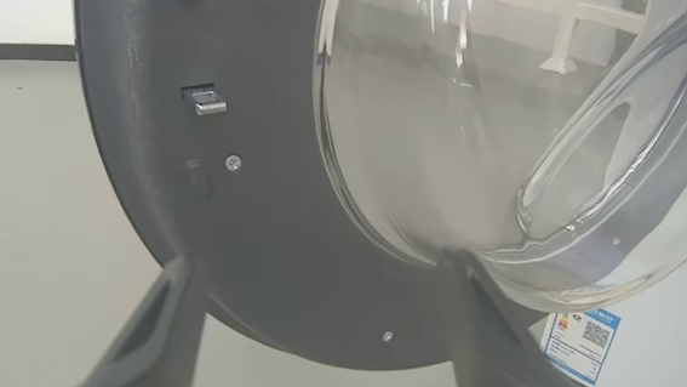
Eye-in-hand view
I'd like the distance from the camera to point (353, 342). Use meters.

0.349 meters

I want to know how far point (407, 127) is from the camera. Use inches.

10.9 inches

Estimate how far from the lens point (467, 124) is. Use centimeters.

28.4 centimeters

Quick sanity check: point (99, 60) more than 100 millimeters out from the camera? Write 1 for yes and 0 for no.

1

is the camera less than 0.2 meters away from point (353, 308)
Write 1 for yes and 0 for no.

0

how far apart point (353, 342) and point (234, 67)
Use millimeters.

186 millimeters

